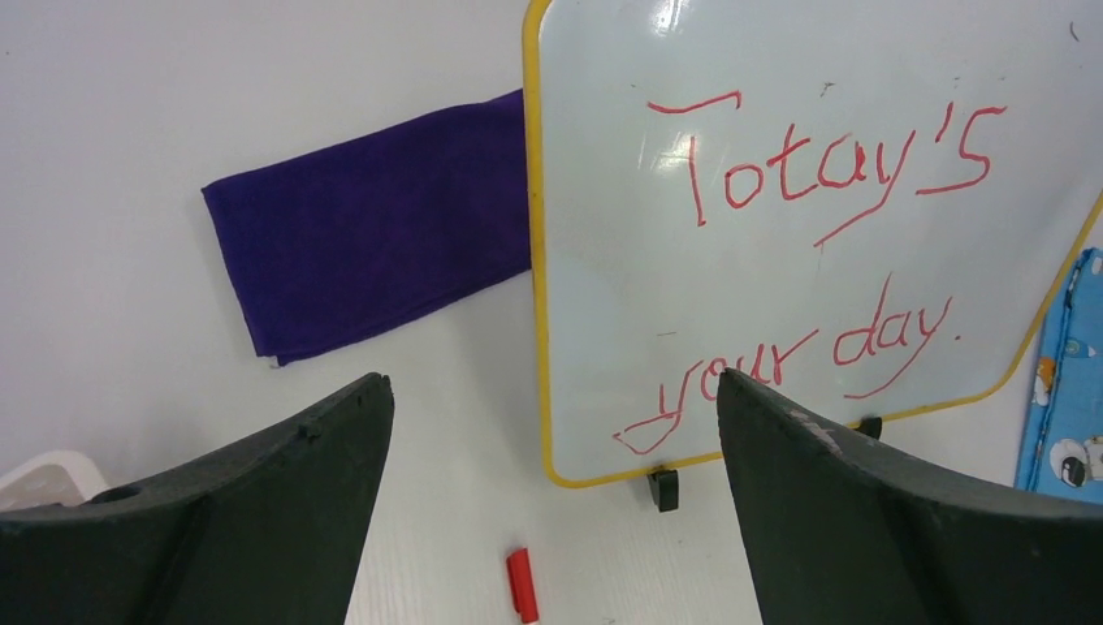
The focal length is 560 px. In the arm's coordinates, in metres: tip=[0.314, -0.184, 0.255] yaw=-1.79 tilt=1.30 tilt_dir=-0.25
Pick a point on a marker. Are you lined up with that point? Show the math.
Marker: at (518, 569)
Going straight down, the gripper lands at: (512, 492)
Offset right in the picture ≈ 0.004 m
Offset up in the picture ≈ -0.047 m
Picture right, in the arm's axes = (cos(yaw), sin(yaw)) = (cos(-1.79), sin(-1.79)) = (-0.217, -0.976)
Picture up, in the arm's axes = (-sin(yaw), cos(yaw)) = (0.976, -0.217)
Move = offset right × picture right + offset up × picture up = 0.004 × (-0.217, -0.976) + (-0.047) × (0.976, -0.217) = (-0.047, 0.006) m
Goal = tip + move = (0.314, -0.184) + (-0.047, 0.006) = (0.267, -0.178) m
Distance to move = √((-0.047)² + 0.006²) = 0.047 m
Lined up (within 0.02 m)? 0.047 ≥ 0.02, so no
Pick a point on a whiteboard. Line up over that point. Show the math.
Whiteboard: at (817, 163)
Going straight down, the gripper lands at: (512, 492)
Offset right in the picture ≈ 0.135 m
Offset up in the picture ≈ 0.130 m
Picture right, in the arm's axes = (cos(yaw), sin(yaw)) = (cos(-1.79), sin(-1.79)) = (-0.217, -0.976)
Picture up, in the arm's axes = (-sin(yaw), cos(yaw)) = (0.976, -0.217)
Move = offset right × picture right + offset up × picture up = 0.135 × (-0.217, -0.976) + 0.130 × (0.976, -0.217) = (0.098, -0.160) m
Goal = tip + move = (0.314, -0.184) + (0.098, -0.160) = (0.412, -0.344) m
Distance to move = √(0.098² + (-0.160)²) = 0.188 m
Lined up already (within 0.02 m)? 0.188 ≥ 0.02, so no
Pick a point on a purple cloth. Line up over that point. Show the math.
Purple cloth: at (370, 228)
Going straight down, the gripper lands at: (512, 492)
Offset right in the picture ≈ -0.110 m
Offset up in the picture ≈ 0.182 m
Picture right, in the arm's axes = (cos(yaw), sin(yaw)) = (cos(-1.79), sin(-1.79)) = (-0.217, -0.976)
Picture up, in the arm's axes = (-sin(yaw), cos(yaw)) = (0.976, -0.217)
Move = offset right × picture right + offset up × picture up = -0.110 × (-0.217, -0.976) + 0.182 × (0.976, -0.217) = (0.202, 0.068) m
Goal = tip + move = (0.314, -0.184) + (0.202, 0.068) = (0.516, -0.116) m
Distance to move = √(0.202² + 0.068²) = 0.213 m
Lined up already (within 0.02 m)? 0.213 ≥ 0.02, so no
